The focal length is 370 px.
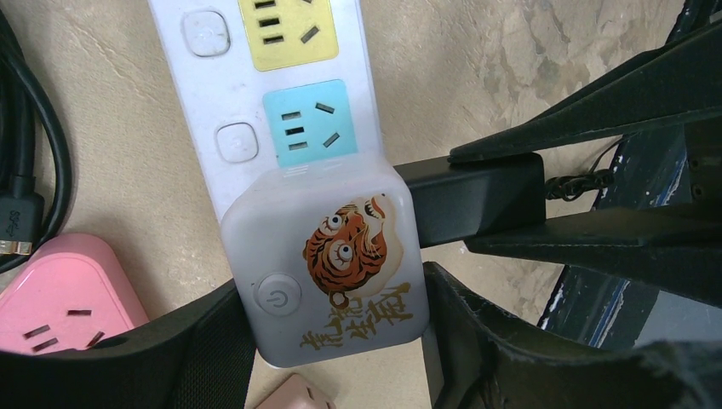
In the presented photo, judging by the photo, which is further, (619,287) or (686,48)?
(619,287)

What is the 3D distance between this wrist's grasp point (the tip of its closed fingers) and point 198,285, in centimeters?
9.0

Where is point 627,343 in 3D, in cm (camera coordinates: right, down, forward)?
(22.7, 11.8, 31.4)

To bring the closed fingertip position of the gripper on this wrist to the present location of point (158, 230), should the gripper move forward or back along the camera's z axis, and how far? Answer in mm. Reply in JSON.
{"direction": "forward", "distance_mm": 28}

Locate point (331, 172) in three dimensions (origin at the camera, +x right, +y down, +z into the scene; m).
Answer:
(-0.011, -0.011, 0.120)

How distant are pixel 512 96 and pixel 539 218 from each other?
0.417ft

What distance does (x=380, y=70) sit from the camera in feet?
0.639

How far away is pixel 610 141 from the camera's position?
0.263 metres

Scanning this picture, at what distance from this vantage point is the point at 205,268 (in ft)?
0.617

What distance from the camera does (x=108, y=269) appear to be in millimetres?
151

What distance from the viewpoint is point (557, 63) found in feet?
0.764

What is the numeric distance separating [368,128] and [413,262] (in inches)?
2.72

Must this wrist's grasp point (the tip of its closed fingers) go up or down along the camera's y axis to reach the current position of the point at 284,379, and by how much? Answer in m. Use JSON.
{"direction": "down", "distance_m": 0.078}

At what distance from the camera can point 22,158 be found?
14.5cm

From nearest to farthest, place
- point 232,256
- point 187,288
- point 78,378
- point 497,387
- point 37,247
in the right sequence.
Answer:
point 78,378, point 497,387, point 232,256, point 37,247, point 187,288

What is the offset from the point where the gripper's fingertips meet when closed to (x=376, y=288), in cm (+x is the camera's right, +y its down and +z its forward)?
(1.1, 0.0, -3.9)

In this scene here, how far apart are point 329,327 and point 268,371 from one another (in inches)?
4.98

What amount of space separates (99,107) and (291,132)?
3.38 inches

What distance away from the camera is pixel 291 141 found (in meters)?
0.151

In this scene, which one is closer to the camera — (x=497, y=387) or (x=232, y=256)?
(x=497, y=387)

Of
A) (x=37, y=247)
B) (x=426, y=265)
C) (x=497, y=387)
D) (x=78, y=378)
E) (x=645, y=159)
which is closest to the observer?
(x=78, y=378)

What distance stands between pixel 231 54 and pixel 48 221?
0.108 metres

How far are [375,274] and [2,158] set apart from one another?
0.511 feet

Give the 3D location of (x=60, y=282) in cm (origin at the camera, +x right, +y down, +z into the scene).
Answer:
(-11.8, 2.9, 14.0)

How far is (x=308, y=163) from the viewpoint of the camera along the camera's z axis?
0.496ft

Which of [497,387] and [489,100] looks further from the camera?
[489,100]

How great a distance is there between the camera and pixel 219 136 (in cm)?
14.7
